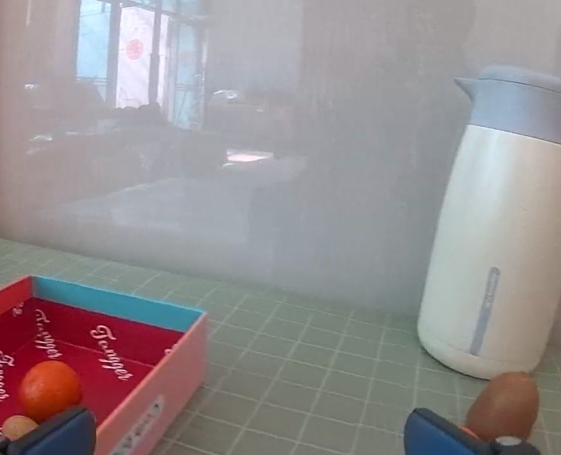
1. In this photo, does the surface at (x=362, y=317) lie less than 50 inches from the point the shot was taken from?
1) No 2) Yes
2
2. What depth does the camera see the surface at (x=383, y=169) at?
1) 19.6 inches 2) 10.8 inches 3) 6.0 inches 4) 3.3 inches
1
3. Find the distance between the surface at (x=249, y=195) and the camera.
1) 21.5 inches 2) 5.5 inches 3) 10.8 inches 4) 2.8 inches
1
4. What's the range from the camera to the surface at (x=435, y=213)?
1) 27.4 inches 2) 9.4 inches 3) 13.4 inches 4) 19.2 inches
4
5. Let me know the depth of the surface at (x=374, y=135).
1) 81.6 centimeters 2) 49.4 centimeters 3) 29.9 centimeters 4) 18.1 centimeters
2
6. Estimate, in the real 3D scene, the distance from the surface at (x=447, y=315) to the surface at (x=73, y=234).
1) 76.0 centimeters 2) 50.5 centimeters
2
